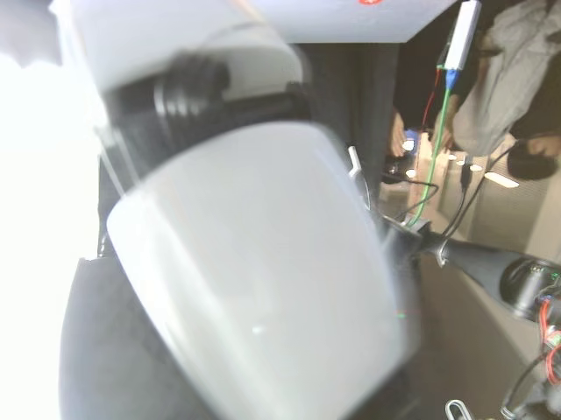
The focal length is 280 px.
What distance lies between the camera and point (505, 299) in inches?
15.81

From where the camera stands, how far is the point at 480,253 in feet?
1.459

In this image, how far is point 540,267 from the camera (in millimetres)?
378

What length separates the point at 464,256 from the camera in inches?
18.13

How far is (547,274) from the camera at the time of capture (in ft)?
1.208
